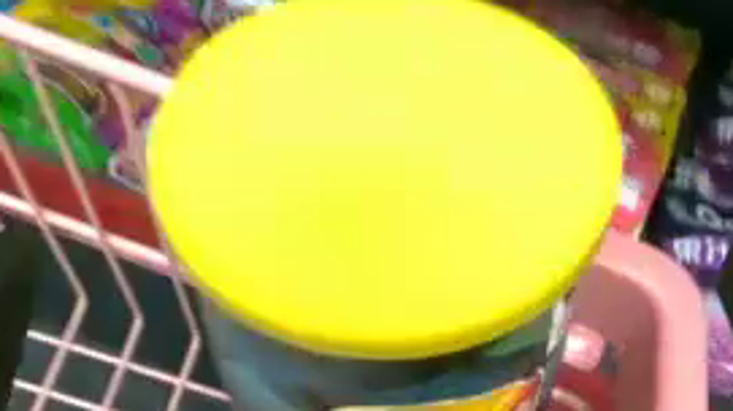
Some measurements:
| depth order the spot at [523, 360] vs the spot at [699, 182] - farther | spot at [699, 182] |
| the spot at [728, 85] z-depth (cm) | 58 |
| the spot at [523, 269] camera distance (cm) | 12 |
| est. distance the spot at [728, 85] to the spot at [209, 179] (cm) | 52 |
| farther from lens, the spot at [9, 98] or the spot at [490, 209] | spot at [9, 98] |
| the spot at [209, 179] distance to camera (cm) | 13 |
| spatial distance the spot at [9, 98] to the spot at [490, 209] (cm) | 41 |
